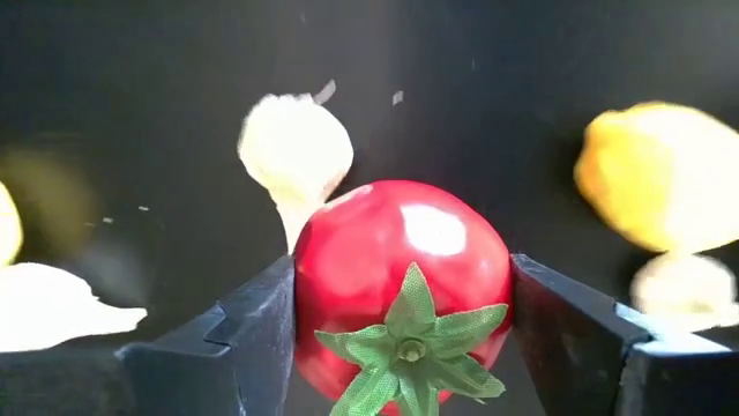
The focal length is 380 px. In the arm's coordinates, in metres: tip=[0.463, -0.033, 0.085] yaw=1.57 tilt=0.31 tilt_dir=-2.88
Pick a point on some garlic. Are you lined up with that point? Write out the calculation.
Garlic: pixel (684, 284)
Spot straight below the gripper: (412, 272)
Offset right in the image ≈ 0.116 m
Offset up in the image ≈ -0.017 m
Image right, in the arm's axes = (cos(yaw), sin(yaw)) = (cos(1.57), sin(1.57)) = (0.001, 1.000)
Image up, in the arm's axes = (-sin(yaw), cos(yaw)) = (-1.000, 0.001)
Move = offset right × image right + offset up × image up = 0.116 × (0.001, 1.000) + (-0.017) × (-1.000, 0.001) = (0.017, 0.116) m
New position = tip + move = (0.463, -0.033) + (0.017, 0.116) = (0.480, 0.083) m
Length of the move = √(0.017² + 0.116²) = 0.117 m
Lined up (within 0.02 m)? 0.117 ≥ 0.02, so no
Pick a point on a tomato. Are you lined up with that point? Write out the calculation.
Tomato: pixel (398, 225)
Spot straight below the gripper: (412, 272)
Offset right in the image ≈ -0.004 m
Offset up in the image ≈ 0.015 m
Image right, in the arm's axes = (cos(yaw), sin(yaw)) = (cos(1.57), sin(1.57)) = (0.001, 1.000)
Image up, in the arm's axes = (-sin(yaw), cos(yaw)) = (-1.000, 0.001)
Move = offset right × image right + offset up × image up = -0.004 × (0.001, 1.000) + 0.015 × (-1.000, 0.001) = (-0.015, -0.004) m
New position = tip + move = (0.463, -0.033) + (-0.015, -0.004) = (0.448, -0.037) m
Length of the move = √((-0.015)² + (-0.004)²) = 0.016 m
Lined up (within 0.02 m)? 0.016 < 0.02, so yes
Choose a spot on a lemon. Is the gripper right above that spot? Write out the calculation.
Lemon: pixel (658, 162)
Spot straight below the gripper: (412, 272)
Offset right in the image ≈ 0.090 m
Offset up in the image ≈ 0.033 m
Image right, in the arm's axes = (cos(yaw), sin(yaw)) = (cos(1.57), sin(1.57)) = (0.001, 1.000)
Image up, in the arm's axes = (-sin(yaw), cos(yaw)) = (-1.000, 0.001)
Move = offset right × image right + offset up × image up = 0.090 × (0.001, 1.000) + 0.033 × (-1.000, 0.001) = (-0.033, 0.090) m
New position = tip + move = (0.463, -0.033) + (-0.033, 0.090) = (0.430, 0.057) m
Length of the move = √((-0.033)² + 0.090²) = 0.096 m
Lined up (within 0.02 m)? 0.096 ≥ 0.02, so no
